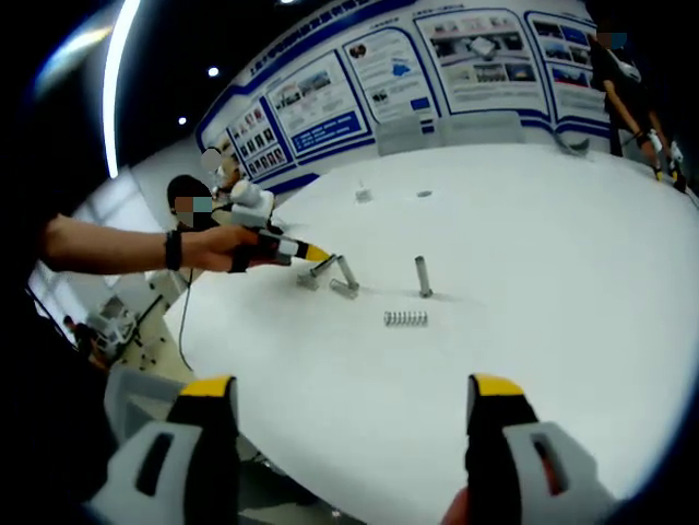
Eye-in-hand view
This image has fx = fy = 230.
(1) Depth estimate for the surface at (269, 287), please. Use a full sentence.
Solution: From where the picture was taken, the surface at (269, 287) is about 448 mm away.
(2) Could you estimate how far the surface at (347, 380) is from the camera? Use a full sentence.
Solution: Along the camera's viewing axis, the surface at (347, 380) is 230 mm out.
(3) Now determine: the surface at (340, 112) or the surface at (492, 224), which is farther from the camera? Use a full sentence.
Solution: Comparing how far the surface at (340, 112) and the surface at (492, 224) are from the camera, the farther is the surface at (340, 112).
